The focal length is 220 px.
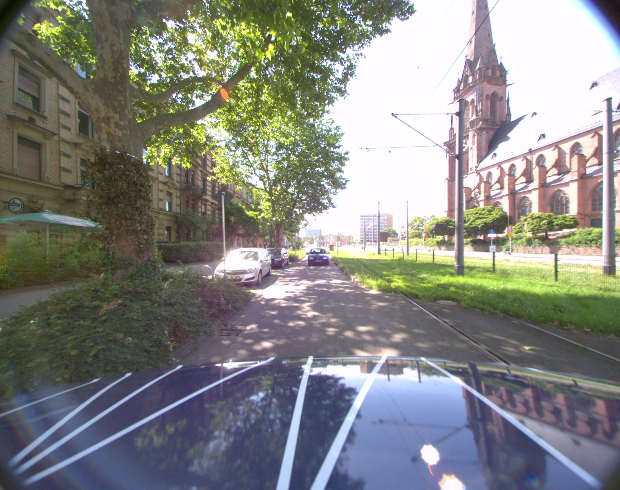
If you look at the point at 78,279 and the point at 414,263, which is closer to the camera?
the point at 78,279

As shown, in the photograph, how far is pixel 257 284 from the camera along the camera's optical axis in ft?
27.7

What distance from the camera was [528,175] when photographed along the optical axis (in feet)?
150

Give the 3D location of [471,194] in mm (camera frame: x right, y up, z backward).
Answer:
(40423, 13335, -54939)

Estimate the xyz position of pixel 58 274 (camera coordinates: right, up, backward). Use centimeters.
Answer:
(-923, -98, -794)

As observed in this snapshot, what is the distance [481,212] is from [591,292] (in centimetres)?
3823

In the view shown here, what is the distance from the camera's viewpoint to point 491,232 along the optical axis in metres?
32.5

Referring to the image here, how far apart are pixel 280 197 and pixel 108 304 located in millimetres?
15686

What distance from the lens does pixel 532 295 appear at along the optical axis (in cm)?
632

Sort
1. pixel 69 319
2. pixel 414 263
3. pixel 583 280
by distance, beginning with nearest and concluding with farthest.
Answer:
1. pixel 69 319
2. pixel 583 280
3. pixel 414 263

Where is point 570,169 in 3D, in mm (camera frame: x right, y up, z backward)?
(42480, 12758, -35624)

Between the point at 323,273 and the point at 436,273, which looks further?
the point at 323,273

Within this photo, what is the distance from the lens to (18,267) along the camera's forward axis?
7019 millimetres

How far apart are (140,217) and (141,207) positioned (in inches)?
7.8

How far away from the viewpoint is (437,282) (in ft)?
27.6

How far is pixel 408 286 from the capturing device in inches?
315

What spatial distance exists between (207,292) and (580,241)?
125 ft

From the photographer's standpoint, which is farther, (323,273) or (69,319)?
(323,273)

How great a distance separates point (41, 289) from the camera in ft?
24.7

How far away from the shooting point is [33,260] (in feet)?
24.1

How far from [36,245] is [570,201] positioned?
59.4 m

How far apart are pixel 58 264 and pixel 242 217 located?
1797 cm

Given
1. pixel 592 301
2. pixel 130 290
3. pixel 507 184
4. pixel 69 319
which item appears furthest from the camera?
pixel 507 184
